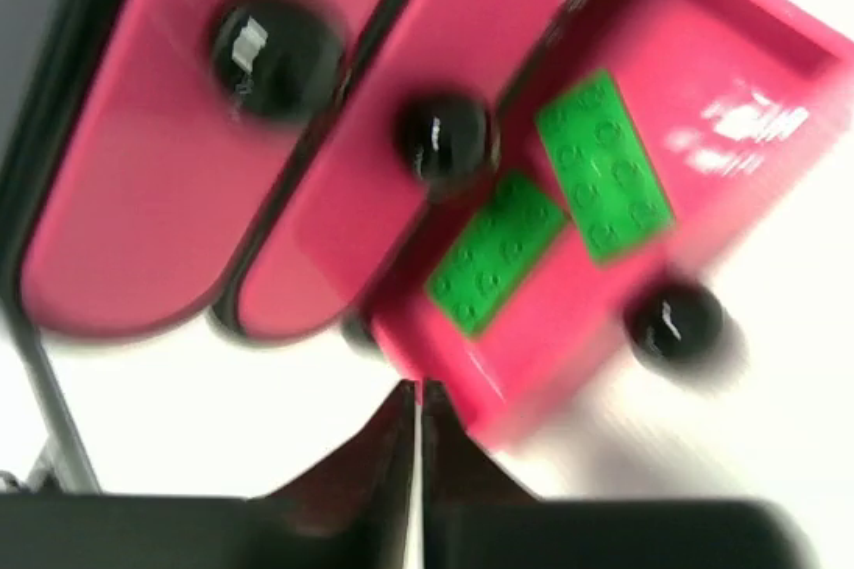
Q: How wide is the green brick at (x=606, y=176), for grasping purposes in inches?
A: Looks like 1.2 inches.
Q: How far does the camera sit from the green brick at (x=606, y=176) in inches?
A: About 8.5 inches from the camera.
